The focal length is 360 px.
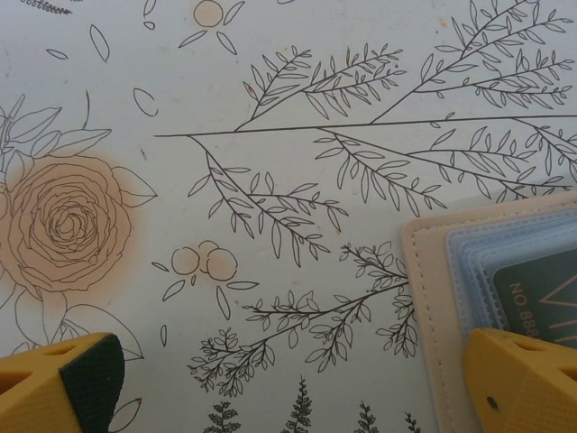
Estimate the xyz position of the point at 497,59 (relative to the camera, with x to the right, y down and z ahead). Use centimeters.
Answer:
(6.4, -4.8, 10.6)

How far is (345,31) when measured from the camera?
108 millimetres

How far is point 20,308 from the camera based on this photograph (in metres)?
0.10

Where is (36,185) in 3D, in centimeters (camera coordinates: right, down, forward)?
(-7.5, -0.9, 10.6)

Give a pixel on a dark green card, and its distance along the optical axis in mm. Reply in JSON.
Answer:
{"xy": [541, 294], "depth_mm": 94}

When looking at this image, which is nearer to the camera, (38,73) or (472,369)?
(472,369)

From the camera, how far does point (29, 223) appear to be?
10.5 centimetres

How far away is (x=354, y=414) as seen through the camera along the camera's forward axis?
98 millimetres

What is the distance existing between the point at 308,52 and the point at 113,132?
64 millimetres

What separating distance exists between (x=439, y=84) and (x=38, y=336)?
0.458ft

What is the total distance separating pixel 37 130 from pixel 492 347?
0.14 meters

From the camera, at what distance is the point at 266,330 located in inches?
3.95

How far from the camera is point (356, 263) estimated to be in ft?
0.33

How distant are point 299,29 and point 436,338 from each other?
0.10m

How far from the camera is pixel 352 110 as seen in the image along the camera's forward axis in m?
0.11

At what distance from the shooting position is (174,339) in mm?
101
